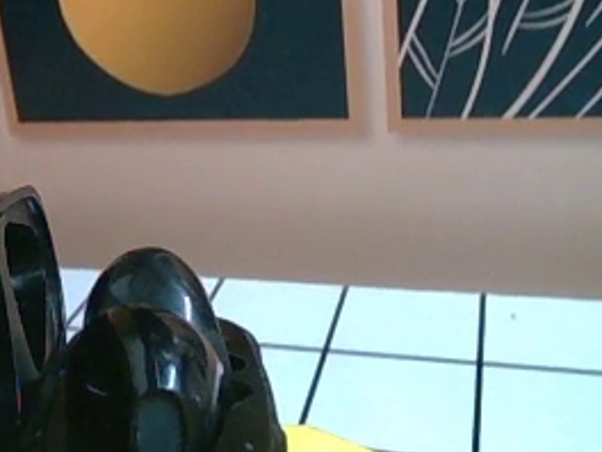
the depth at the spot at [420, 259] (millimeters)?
781 millimeters

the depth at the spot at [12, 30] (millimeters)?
776 millimeters

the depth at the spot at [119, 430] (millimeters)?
66 millimeters

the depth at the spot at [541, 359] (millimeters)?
622 millimeters

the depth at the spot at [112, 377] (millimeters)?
68 millimeters

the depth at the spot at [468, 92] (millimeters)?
719 millimeters

